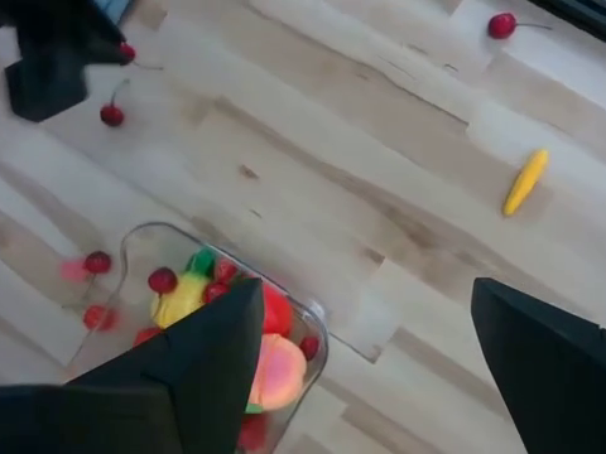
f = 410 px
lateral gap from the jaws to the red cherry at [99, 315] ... 24.1 centimeters left.
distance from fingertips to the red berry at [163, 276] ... 28.2 centimeters.
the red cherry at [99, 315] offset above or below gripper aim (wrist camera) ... 16.1 centimeters down.
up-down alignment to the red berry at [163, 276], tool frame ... 10.4 centimeters down.
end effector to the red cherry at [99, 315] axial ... 24.0 centimeters.
